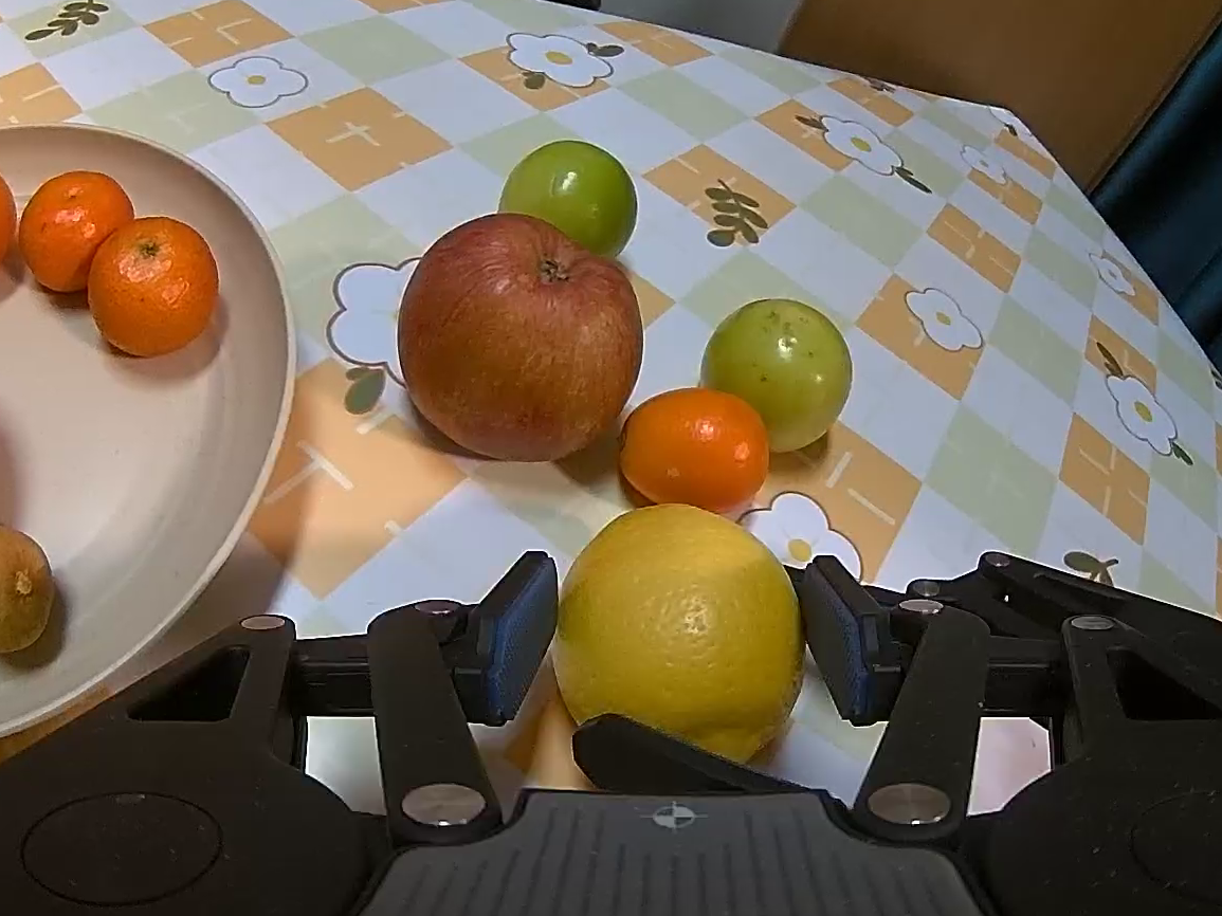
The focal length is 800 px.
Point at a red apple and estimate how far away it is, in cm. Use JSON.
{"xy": [523, 336], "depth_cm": 18.2}
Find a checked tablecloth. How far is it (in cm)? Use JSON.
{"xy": [375, 93], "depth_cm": 30.2}
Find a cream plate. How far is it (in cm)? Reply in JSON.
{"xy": [152, 516], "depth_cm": 15.7}
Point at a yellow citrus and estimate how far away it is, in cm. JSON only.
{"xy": [681, 627], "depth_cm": 14.0}
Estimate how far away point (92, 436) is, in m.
0.162
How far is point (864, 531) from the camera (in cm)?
25.0
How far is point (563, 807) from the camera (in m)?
0.060
